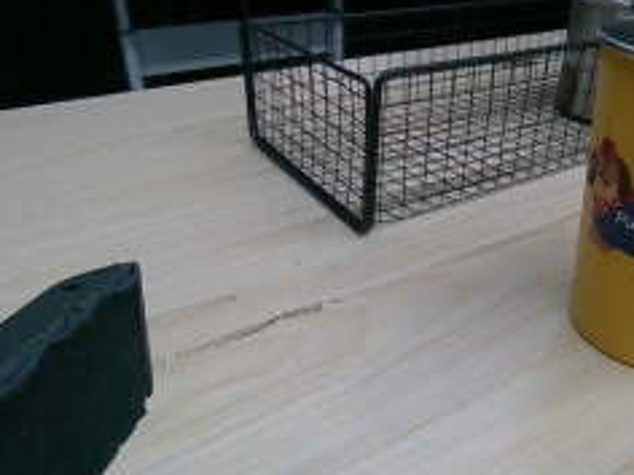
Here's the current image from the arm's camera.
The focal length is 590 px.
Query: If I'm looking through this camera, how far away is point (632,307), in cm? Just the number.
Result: 19
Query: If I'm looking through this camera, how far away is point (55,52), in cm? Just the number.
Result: 188
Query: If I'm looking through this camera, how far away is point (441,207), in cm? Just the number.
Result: 32
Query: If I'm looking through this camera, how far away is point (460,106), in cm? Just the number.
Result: 46
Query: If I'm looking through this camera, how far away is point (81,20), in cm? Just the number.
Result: 188
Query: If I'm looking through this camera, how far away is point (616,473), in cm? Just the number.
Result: 17
